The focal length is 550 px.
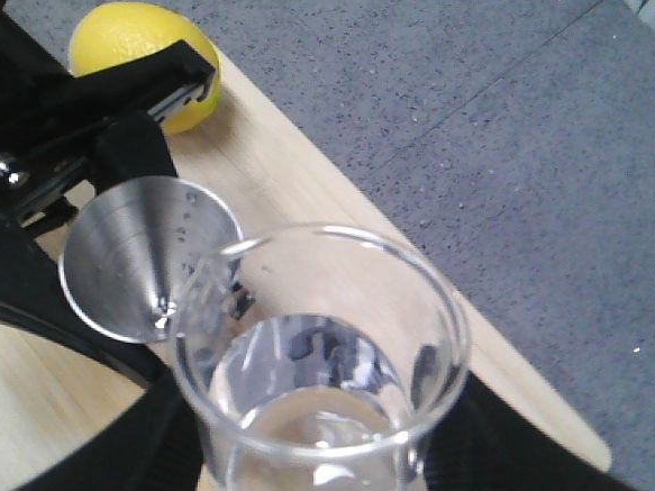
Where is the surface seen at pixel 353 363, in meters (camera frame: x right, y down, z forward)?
(0.005, 0.025, 0.116)

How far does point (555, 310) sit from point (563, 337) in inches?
0.67

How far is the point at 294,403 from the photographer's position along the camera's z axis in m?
0.12

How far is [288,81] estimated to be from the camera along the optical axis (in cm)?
37.1

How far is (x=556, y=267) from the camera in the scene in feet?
1.17

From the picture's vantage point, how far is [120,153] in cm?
16.8

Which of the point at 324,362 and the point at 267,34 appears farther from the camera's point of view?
the point at 267,34

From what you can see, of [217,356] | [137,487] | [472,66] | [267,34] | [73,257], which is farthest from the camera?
[472,66]

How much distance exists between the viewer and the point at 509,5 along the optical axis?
449 millimetres

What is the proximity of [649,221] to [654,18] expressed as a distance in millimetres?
199

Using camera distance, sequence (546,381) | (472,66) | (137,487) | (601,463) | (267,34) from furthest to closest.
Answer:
(472,66) > (267,34) > (546,381) > (601,463) > (137,487)

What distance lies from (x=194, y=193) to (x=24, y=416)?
166 millimetres

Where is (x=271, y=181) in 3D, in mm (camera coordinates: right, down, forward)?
(-33, -37, 317)

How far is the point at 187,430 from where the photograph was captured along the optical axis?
92 millimetres

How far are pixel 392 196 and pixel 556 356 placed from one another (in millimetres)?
137

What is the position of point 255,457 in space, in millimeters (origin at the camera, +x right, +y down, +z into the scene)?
(-12, 36, 95)

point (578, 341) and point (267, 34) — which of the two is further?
point (267, 34)

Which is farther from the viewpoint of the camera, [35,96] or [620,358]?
[620,358]

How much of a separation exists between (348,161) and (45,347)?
0.20 metres

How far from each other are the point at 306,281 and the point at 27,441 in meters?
0.20

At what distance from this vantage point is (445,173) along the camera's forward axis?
36.8 centimetres

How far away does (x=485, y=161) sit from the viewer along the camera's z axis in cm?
38.0

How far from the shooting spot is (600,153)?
0.41m
